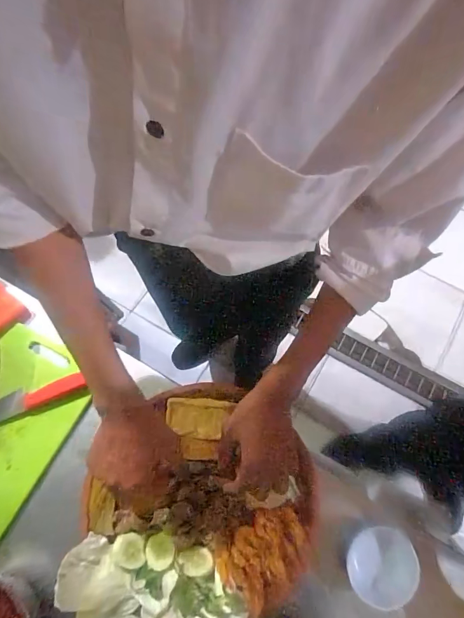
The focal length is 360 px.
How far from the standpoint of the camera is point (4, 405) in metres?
0.605

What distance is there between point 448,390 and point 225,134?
148.2 centimetres

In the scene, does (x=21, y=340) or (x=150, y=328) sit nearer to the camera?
(x=21, y=340)

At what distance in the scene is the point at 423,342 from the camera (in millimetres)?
1470

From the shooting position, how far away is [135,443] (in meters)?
0.418

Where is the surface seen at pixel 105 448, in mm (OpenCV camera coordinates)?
(-139, 160, 426)

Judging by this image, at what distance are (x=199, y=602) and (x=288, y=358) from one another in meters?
0.329

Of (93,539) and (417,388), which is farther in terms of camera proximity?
(417,388)

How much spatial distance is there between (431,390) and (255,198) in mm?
1399

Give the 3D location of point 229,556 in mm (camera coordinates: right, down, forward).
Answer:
(0, 333, 479)

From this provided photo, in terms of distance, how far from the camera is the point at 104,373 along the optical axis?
0.417m

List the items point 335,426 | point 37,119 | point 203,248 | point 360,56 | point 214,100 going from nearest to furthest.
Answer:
point 360,56 → point 214,100 → point 37,119 → point 203,248 → point 335,426

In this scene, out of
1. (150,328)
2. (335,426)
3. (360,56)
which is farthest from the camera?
(150,328)

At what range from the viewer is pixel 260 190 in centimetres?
28.2

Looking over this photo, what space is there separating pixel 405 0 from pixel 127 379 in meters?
0.392

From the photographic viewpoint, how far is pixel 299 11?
18.0 centimetres

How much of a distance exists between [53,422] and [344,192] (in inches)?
21.18

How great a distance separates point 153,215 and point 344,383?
4.156ft

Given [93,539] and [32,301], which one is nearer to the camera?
[93,539]

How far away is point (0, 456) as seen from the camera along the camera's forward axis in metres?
0.576

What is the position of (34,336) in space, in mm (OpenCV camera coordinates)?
(-324, 49, 653)

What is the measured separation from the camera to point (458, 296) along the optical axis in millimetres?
1500

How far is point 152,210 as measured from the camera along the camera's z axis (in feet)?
1.032
